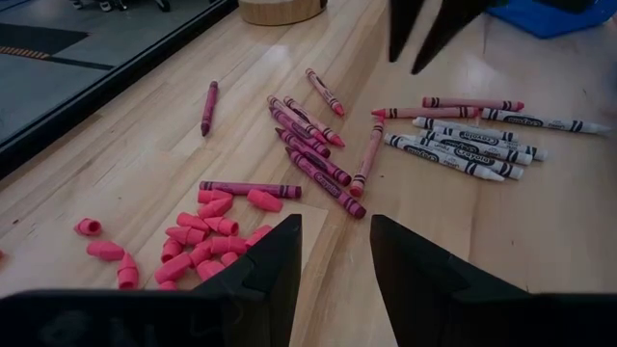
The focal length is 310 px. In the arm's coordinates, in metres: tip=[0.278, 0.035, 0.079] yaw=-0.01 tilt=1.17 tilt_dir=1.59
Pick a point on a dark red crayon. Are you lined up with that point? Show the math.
Dark red crayon: pixel (345, 200)
Where the gripper would land if lowered straight down: (340, 327)
Gap right in the picture ≈ 0.010 m
Gap up in the picture ≈ 0.081 m
Picture right, in the arm's axes = (cos(yaw), sin(yaw)) = (cos(-0.01), sin(-0.01)) = (1.000, -0.010)
Picture up, in the arm's axes = (-sin(yaw), cos(yaw)) = (0.010, 1.000)
Move = gap right · picture right + gap up · picture up = 0.010 · (1.000, -0.010) + 0.081 · (0.010, 1.000) = (0.011, 0.081) m
Target = tip + move = (0.278, 0.035) + (0.011, 0.081) = (0.289, 0.116) m
Distance to move = √(0.011² + 0.081²) = 0.082 m
Lined up (within 0.02 m)? 0.082 ≥ 0.02, so no
